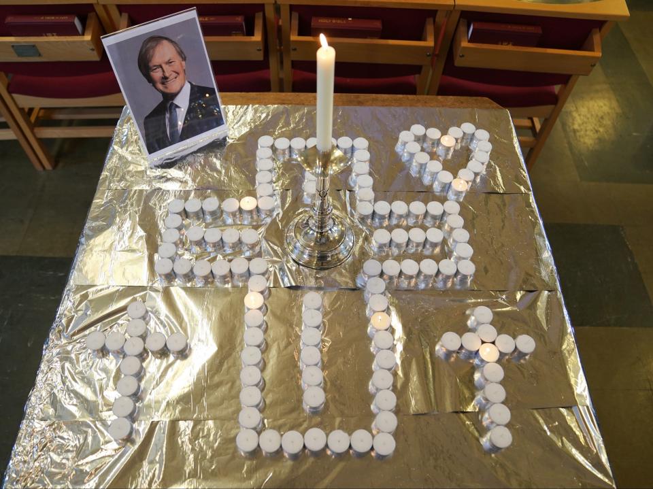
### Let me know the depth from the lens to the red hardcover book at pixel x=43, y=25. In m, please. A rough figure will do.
1.92 m

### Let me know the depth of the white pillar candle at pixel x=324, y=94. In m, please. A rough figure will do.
1.22 m

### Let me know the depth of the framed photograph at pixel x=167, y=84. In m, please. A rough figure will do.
1.53 m

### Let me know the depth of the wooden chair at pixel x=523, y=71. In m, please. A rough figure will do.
2.12 m

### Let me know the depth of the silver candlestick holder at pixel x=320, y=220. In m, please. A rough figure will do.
1.47 m

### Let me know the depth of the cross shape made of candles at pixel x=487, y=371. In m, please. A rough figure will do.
1.36 m

